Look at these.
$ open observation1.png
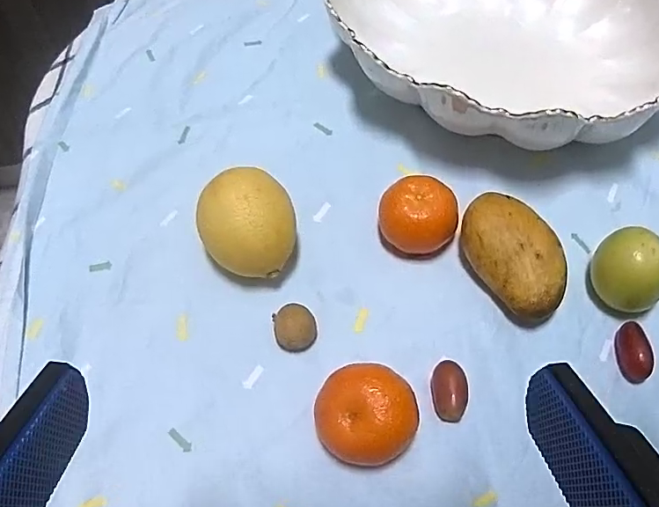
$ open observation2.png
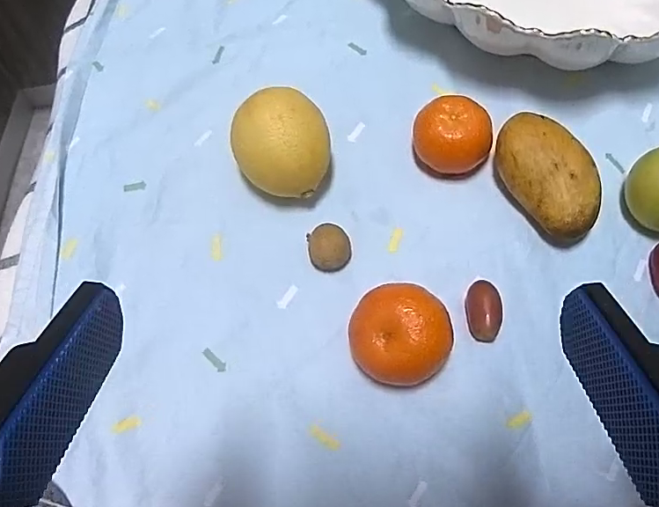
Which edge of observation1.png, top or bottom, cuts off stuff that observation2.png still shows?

Bottom

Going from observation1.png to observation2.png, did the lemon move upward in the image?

Yes

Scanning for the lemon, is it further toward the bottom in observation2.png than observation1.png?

No

